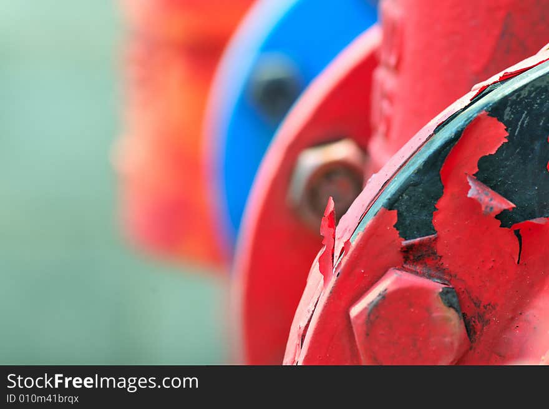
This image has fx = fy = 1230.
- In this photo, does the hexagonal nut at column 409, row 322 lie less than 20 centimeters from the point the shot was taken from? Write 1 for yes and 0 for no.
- 0
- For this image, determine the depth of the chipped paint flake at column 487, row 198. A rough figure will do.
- Somewhere near 27 centimeters.
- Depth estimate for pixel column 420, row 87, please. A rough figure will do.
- The depth is 35 centimeters.
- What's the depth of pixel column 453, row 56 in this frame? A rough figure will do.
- 34 centimeters.
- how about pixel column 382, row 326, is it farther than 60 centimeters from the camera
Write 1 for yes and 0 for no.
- 0
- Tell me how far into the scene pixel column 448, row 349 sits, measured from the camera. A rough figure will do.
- Somewhere near 27 centimeters.
